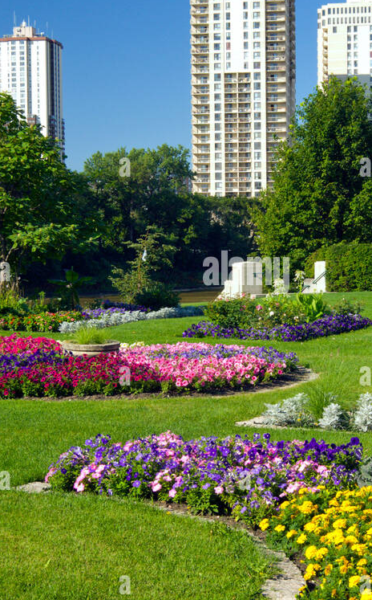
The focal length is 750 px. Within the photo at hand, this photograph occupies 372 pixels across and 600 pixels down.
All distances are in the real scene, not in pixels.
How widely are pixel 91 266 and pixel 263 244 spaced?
18587 millimetres

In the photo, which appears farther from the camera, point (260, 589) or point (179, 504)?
point (179, 504)

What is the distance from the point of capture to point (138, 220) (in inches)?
2276

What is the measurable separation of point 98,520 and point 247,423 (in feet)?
10.1

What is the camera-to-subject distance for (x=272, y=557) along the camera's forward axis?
4707 millimetres

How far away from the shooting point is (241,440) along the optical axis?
6.28 m

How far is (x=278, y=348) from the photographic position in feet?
44.4

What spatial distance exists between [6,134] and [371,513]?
20474 millimetres

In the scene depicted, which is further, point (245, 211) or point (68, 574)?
point (245, 211)

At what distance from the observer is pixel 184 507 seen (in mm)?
5803

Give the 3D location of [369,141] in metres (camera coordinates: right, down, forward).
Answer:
(8.07, -6.93, 32.30)

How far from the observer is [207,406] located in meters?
9.06

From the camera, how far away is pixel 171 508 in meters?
5.79

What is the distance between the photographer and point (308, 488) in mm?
5327

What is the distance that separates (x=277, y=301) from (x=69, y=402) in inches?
285

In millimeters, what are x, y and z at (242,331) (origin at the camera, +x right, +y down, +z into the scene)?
(1106, 610, 14514)

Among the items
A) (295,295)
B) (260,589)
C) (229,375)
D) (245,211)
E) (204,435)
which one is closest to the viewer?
(260,589)

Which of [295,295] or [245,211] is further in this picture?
[245,211]

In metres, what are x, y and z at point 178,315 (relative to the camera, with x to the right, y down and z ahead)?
(-0.19, 0.41, 20.34)

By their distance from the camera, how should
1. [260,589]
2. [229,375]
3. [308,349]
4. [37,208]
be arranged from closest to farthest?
[260,589] → [229,375] → [308,349] → [37,208]

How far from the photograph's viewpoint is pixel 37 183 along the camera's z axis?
870 inches

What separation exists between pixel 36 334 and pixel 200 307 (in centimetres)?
666

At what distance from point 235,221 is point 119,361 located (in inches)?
2371
